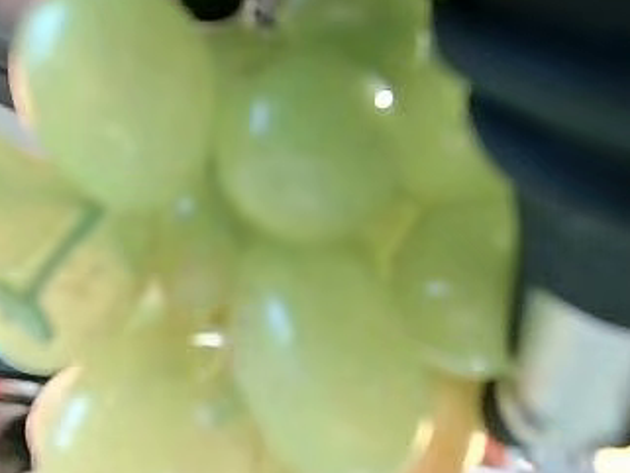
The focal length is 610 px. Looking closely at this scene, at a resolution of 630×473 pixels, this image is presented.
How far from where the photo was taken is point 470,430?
3.41 inches

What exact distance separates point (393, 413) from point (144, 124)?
4.3 centimetres

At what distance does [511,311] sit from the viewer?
2.66 inches

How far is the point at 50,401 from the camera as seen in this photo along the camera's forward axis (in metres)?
0.082

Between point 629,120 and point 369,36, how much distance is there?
39 mm

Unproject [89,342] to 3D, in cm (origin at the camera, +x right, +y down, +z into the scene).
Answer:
(-2.9, 1.4, 7.7)

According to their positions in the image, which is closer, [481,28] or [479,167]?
[481,28]

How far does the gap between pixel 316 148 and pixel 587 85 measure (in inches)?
1.25

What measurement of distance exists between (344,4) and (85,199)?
0.123 feet

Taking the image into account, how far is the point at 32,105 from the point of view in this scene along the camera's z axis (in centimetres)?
6.8

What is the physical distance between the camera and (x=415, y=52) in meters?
0.074

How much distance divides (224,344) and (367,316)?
0.069 ft

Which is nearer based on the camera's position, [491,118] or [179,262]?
[491,118]

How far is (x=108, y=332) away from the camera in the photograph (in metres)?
0.078

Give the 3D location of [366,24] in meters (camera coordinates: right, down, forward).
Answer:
(0.006, -0.024, 0.074)

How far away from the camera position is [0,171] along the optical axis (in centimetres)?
6.3

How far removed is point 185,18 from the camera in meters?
0.072

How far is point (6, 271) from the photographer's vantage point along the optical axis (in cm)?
6.6

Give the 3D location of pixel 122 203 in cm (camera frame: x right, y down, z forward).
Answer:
(-2.3, -0.4, 7.2)

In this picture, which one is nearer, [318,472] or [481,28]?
[481,28]

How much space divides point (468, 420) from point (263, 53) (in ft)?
0.183
